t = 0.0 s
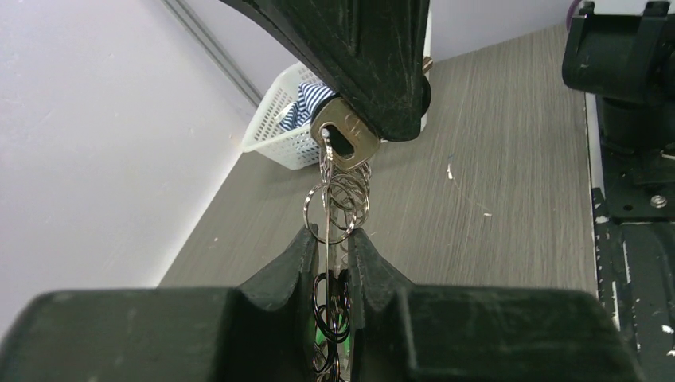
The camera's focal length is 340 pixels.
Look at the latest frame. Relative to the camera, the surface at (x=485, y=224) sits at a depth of 0.379 metres.
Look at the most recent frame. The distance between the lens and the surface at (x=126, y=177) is 0.677 metres.
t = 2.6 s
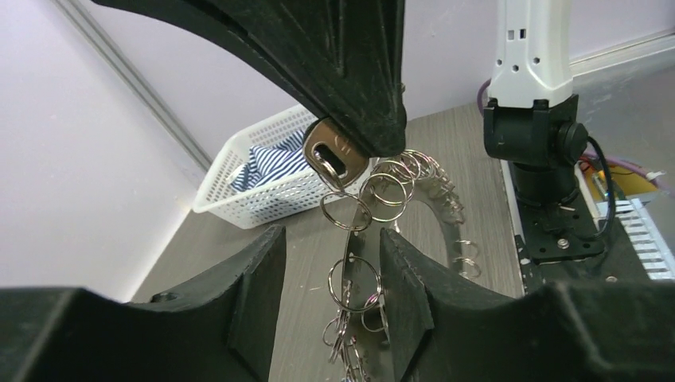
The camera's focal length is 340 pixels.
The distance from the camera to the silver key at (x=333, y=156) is 0.125 metres.
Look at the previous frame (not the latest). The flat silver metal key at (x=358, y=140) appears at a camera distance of 0.125 metres.
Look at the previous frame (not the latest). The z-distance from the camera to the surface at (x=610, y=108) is 0.312 metres.
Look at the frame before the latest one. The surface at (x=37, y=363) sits 0.030 metres from the camera.
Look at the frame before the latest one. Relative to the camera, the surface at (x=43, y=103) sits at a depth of 0.583 metres.
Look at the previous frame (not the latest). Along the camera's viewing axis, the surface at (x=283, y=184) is 0.659 metres out.
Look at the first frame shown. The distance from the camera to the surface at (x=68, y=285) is 0.594 metres.
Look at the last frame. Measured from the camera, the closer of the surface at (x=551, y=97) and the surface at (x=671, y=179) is the surface at (x=551, y=97).
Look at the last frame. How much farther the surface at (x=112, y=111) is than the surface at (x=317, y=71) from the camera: 0.639 metres.
